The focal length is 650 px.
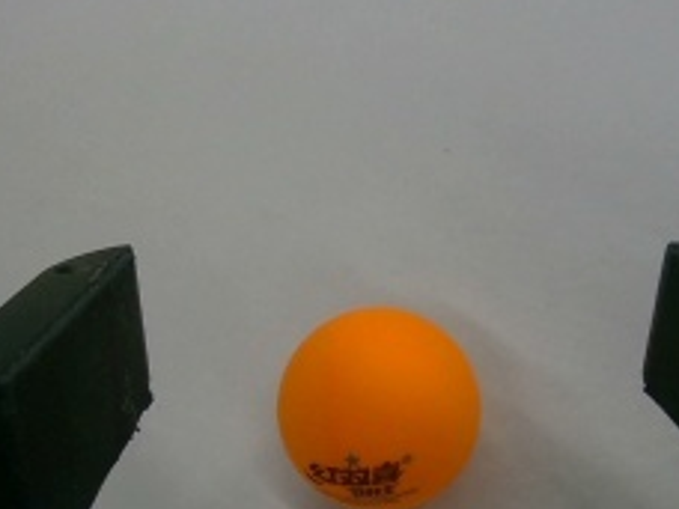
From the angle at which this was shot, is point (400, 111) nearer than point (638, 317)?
No

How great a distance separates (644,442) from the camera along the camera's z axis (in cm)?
12.9

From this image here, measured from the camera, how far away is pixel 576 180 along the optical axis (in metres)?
0.17

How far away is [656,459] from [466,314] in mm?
51

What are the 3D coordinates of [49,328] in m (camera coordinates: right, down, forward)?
(-0.033, 0.009, 0.074)

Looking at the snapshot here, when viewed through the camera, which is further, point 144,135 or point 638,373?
point 144,135

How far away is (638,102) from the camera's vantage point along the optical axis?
0.589 ft

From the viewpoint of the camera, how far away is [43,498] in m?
0.07

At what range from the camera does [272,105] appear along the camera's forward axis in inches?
8.34

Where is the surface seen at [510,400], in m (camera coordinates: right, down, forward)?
(0.038, 0.032, 0.140)

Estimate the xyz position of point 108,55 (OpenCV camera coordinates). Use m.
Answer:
(-0.086, -0.075, 0.248)

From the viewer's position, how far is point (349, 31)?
8.86 inches

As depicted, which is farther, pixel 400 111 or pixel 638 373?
pixel 400 111

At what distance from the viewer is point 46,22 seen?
0.27 m

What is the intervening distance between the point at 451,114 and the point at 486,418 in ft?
0.31

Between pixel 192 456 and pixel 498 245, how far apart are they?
0.297 feet

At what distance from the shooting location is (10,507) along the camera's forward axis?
6.7 centimetres

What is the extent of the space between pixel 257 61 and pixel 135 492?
5.76 inches

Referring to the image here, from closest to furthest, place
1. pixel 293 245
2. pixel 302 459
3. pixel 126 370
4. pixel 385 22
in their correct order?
1. pixel 126 370
2. pixel 302 459
3. pixel 293 245
4. pixel 385 22

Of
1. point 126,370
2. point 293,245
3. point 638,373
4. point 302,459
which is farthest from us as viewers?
point 293,245

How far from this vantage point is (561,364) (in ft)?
0.47

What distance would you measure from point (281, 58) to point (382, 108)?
0.153 ft

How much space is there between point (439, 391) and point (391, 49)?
137 millimetres
